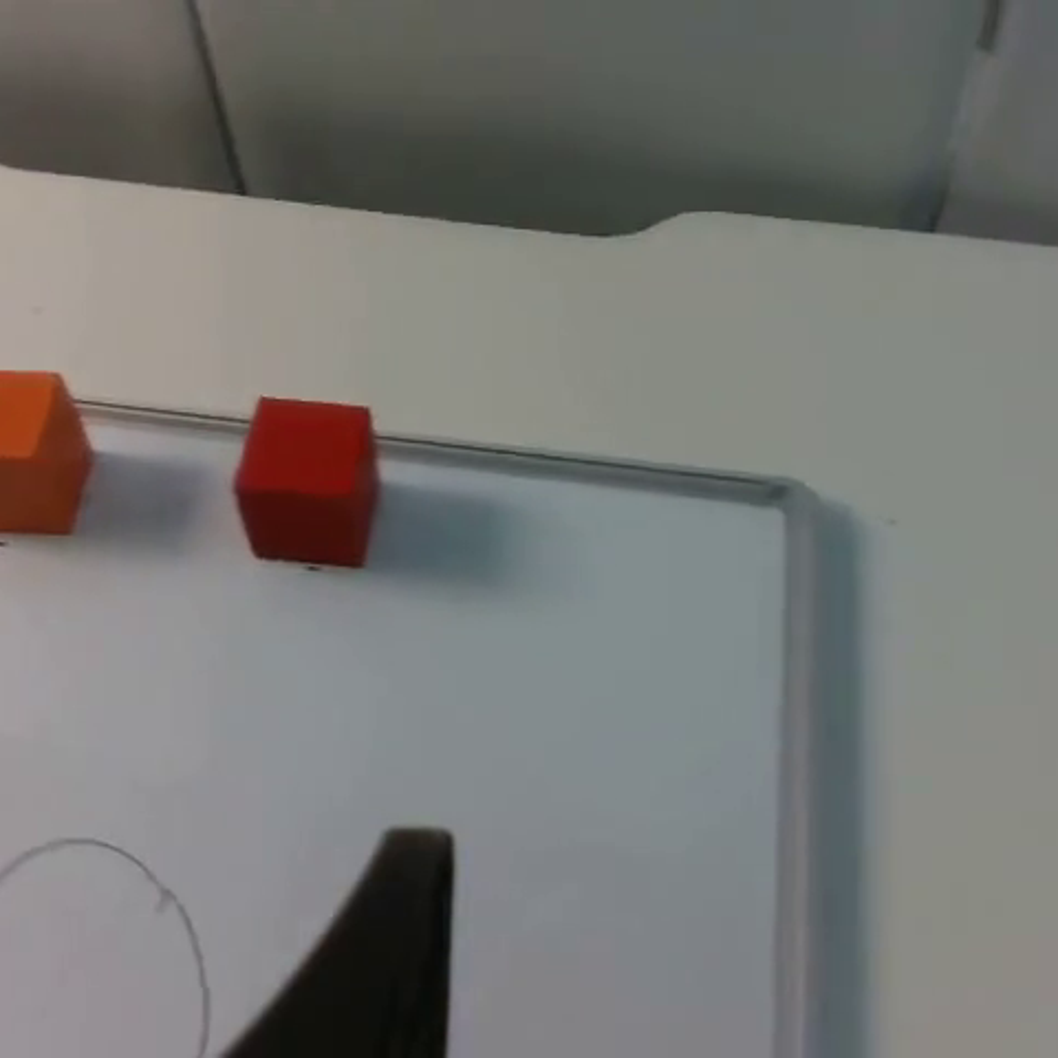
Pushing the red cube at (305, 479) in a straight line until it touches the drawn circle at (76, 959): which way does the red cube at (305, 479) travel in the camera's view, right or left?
left
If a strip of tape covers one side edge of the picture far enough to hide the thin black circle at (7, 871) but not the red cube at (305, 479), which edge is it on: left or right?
left
